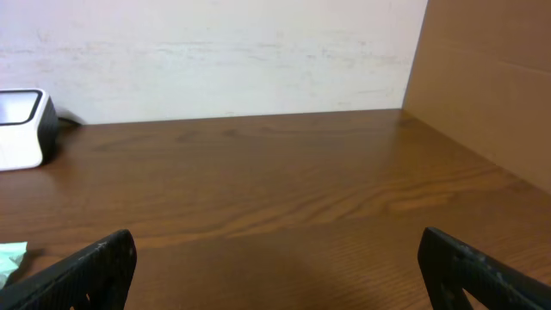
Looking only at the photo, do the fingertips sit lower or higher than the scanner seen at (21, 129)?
Lower.
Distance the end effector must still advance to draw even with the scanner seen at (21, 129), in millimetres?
281mm.
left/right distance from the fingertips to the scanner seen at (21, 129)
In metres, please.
Left by 0.344m.
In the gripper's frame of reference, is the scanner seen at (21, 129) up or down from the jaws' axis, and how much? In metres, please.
Down by 0.055m.
